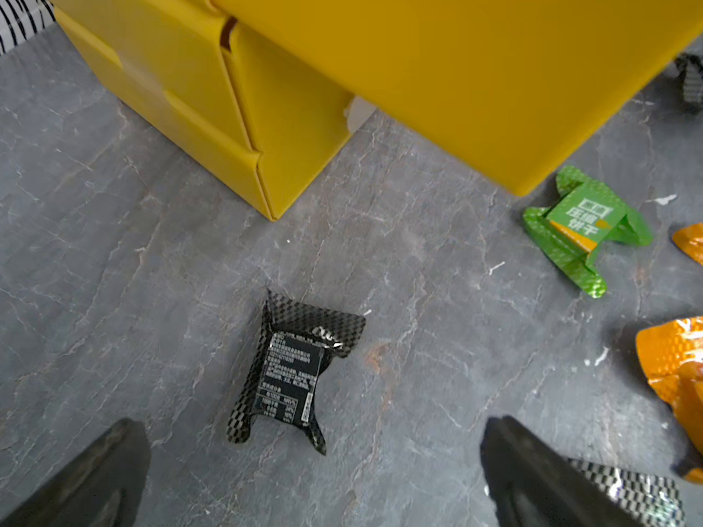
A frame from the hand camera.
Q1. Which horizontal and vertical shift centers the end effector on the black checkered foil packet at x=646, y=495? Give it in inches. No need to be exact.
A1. 7 inches right / 4 inches down

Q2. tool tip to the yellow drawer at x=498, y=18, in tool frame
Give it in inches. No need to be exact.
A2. 1 inch right / 4 inches up / 0 inches forward

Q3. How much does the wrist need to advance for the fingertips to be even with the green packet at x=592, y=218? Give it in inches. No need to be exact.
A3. 6 inches

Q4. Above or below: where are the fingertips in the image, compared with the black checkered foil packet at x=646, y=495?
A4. above

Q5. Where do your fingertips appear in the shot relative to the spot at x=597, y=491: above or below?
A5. above

